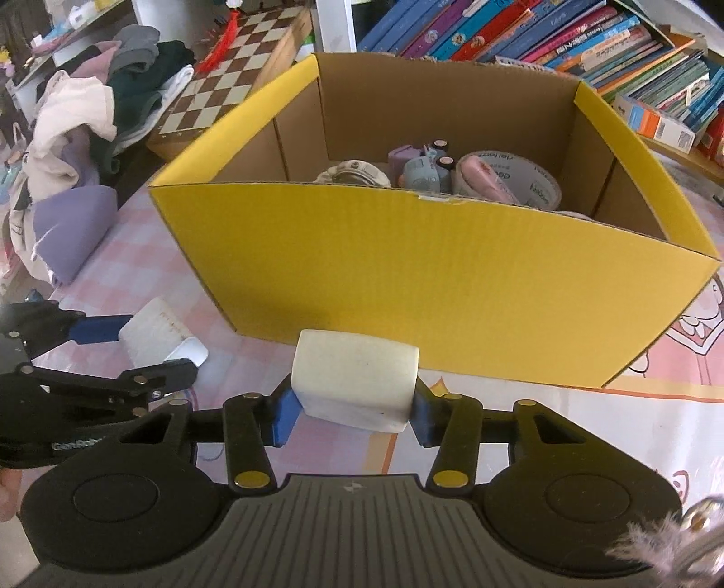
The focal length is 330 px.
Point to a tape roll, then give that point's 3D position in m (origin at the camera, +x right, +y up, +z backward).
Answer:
(512, 181), at (0.125, 0.093, -0.229)

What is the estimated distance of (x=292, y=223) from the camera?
11.5 cm

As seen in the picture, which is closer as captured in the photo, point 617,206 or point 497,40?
point 617,206

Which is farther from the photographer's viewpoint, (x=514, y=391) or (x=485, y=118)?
(x=485, y=118)

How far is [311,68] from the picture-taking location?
0.232 m

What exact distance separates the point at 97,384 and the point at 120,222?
280 millimetres

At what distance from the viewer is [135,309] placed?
236 millimetres

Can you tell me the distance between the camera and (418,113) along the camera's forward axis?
0.851ft

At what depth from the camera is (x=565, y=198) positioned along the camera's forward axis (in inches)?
9.35

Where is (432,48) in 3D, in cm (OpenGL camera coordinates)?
(11.9, 36.6, -37.8)

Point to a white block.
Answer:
[356,379]

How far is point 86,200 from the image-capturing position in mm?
267

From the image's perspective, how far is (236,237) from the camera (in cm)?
12.9

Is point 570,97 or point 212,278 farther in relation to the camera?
point 570,97

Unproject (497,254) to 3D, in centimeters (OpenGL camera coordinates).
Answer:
(4.8, 1.5, -10.2)

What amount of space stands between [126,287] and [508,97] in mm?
365

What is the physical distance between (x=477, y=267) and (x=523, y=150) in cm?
22.1

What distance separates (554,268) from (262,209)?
103 millimetres

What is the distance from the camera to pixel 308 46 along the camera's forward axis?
0.412 m

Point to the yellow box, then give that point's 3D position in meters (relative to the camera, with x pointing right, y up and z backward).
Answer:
(435,272), at (0.030, 0.010, -0.117)
